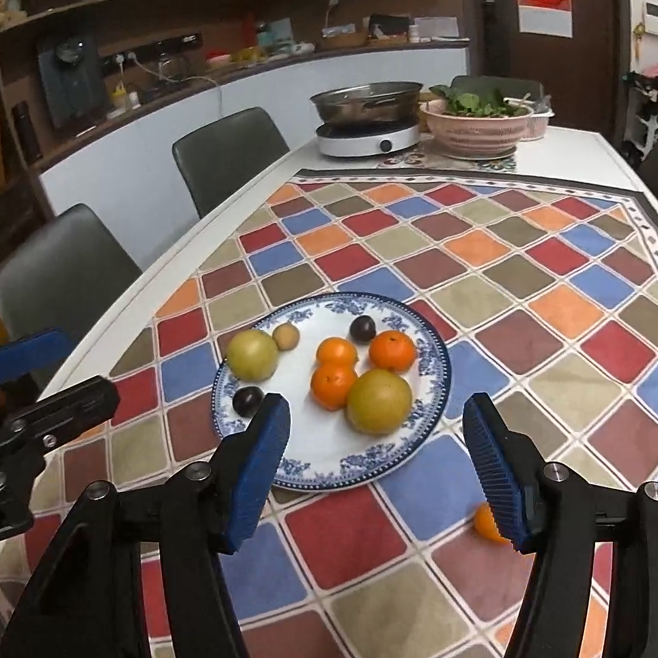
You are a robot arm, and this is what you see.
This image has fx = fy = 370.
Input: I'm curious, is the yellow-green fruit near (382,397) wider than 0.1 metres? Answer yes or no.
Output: No
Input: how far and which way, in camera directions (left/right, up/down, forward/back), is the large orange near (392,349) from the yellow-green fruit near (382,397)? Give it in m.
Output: Right: 0.009 metres, then up: 0.028 metres, then forward: 0.051 metres
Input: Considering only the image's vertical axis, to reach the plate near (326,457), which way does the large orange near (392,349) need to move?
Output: Down
